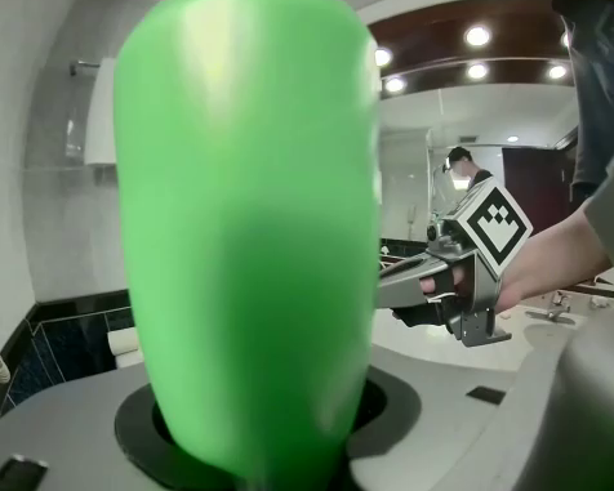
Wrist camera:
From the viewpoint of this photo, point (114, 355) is 38.3 centimeters away.
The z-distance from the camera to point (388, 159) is 225.9 centimeters.
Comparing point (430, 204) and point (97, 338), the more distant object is point (430, 204).
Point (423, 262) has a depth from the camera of 20.8 centimeters.
